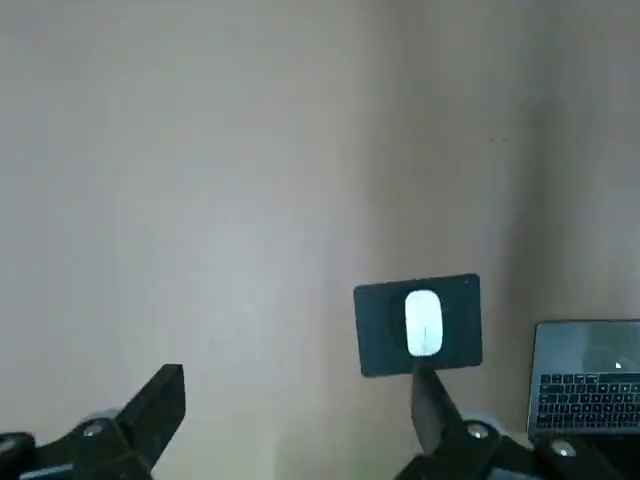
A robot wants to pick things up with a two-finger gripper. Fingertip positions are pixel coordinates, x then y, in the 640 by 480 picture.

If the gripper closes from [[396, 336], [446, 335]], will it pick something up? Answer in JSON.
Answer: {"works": true}

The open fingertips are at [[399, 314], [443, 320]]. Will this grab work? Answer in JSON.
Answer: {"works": true}

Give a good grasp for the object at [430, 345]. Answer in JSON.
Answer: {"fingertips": [[398, 322], [444, 319]]}

